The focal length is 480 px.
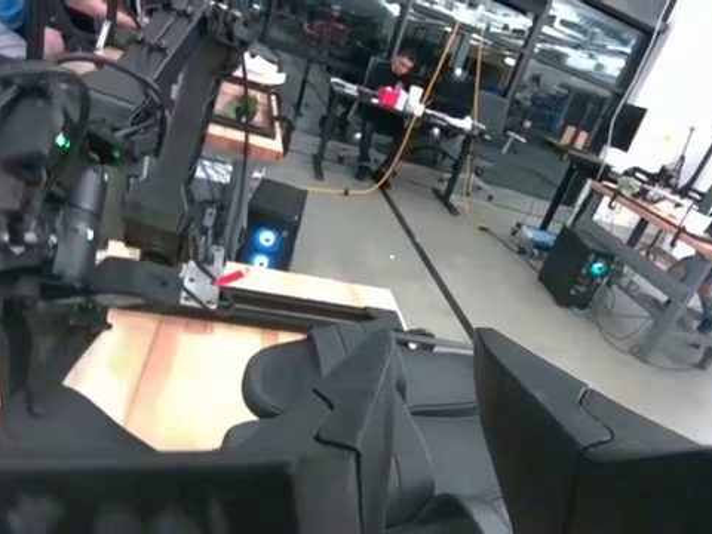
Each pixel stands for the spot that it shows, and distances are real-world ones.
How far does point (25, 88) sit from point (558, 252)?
12.135ft

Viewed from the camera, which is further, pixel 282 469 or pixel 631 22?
pixel 631 22

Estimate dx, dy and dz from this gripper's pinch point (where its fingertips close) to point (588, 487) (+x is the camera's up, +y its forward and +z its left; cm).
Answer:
(-1.0, -5.0, -0.8)

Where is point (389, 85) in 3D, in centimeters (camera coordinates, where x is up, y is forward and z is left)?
(169.7, 449.2, -31.8)

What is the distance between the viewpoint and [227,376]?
0.623 meters

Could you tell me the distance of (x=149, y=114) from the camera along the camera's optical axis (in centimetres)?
44.3

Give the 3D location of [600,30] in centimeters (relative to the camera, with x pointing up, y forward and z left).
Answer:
(236.5, 458.2, -243.6)

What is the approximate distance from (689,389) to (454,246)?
1.883 meters

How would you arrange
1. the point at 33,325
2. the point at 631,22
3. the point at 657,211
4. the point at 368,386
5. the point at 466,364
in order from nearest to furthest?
the point at 368,386 < the point at 33,325 < the point at 466,364 < the point at 657,211 < the point at 631,22

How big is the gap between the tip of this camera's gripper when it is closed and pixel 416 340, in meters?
0.677

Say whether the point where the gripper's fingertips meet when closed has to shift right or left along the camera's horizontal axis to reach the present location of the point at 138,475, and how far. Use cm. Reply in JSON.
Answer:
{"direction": "left", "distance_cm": 3.6}

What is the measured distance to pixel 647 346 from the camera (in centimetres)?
299.2

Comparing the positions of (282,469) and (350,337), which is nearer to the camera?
(282,469)

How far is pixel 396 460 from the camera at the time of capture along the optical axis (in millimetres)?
300

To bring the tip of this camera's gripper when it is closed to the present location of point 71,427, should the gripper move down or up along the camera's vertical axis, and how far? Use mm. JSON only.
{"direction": "down", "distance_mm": 98}

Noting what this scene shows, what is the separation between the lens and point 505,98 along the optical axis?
4663 millimetres

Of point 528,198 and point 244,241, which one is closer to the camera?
point 244,241

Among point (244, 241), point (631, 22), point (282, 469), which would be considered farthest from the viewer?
point (631, 22)

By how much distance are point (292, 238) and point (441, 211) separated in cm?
270.6

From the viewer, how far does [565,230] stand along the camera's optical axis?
357.8 centimetres

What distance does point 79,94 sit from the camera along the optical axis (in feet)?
1.197

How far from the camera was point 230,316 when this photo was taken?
71.9cm

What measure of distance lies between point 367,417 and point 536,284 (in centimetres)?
382.8

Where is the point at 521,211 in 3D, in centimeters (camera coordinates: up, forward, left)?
(60.3, 510.0, -179.5)

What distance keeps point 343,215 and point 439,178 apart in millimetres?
1761

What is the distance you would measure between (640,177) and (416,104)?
199.1 cm

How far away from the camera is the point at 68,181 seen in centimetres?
37.3
